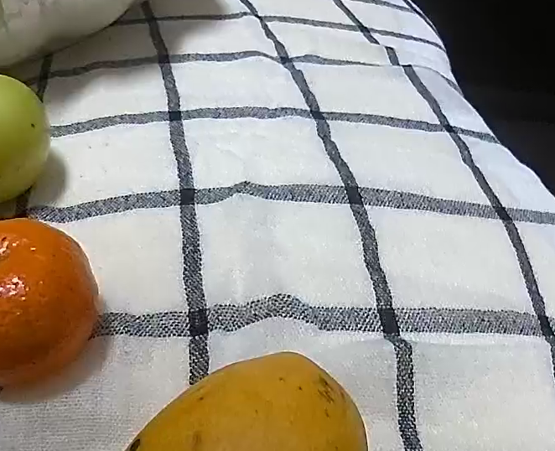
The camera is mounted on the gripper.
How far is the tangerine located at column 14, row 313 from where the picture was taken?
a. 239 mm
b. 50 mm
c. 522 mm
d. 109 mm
d.

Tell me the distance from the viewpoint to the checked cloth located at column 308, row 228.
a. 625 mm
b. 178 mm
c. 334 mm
b.

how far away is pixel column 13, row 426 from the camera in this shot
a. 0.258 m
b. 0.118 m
b.

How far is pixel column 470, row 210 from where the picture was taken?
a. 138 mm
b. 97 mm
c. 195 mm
c.

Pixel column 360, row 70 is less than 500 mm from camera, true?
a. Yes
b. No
a.

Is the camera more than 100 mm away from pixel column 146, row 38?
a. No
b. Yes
b.

